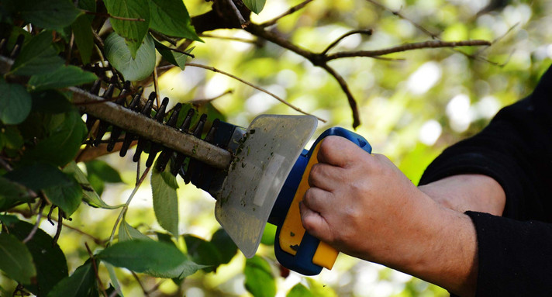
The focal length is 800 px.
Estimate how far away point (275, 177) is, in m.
0.647
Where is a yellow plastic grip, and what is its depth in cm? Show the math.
Position in the image: (296, 225)
Edge pixels: (313, 262), (318, 143)
Apparent size = √((318 − 313)² + (262 − 143)²) = 119 px
Real size ≈ 10.3 cm
Distance = focal length × real size ÷ apparent size = 800 × 10.3 ÷ 119 = 69.2 cm
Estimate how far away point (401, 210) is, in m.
0.674
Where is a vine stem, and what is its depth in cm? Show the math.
Position in the image: (127, 204)
Edge pixels: (108, 244), (147, 167)
Apparent size = √((147 − 108)² + (244 − 167)²) = 86 px
Real size ≈ 6.8 cm
Distance = focal length × real size ÷ apparent size = 800 × 6.8 ÷ 86 = 63.3 cm
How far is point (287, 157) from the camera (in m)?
0.652
